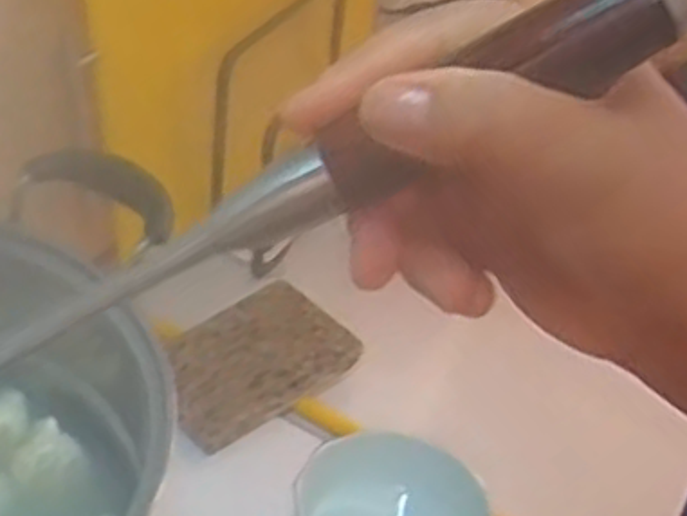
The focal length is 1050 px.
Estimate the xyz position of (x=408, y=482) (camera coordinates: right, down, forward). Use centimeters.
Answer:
(4.8, 16.8, 78.0)

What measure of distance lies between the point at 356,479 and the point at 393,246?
52.2 cm

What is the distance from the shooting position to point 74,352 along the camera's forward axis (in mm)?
556

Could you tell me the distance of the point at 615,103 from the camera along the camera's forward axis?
0.860 ft

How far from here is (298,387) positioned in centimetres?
90.3

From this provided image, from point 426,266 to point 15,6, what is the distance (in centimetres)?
58.6

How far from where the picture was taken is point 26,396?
0.59 metres

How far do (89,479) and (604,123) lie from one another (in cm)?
38.9

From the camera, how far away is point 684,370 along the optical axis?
0.29 metres

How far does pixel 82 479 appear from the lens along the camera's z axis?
55.4cm

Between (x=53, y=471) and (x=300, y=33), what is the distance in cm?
75.5

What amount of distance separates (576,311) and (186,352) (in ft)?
2.16

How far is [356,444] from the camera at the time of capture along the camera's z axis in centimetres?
78.0

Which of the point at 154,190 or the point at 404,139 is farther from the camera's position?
the point at 154,190

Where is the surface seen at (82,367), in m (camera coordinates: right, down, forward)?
(-0.142, 0.059, 0.558)

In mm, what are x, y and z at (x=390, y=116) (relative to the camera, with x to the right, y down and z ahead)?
(11, -33, 253)

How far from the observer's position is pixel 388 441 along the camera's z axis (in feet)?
2.57

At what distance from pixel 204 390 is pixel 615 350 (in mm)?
613

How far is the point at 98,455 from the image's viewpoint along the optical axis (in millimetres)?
565
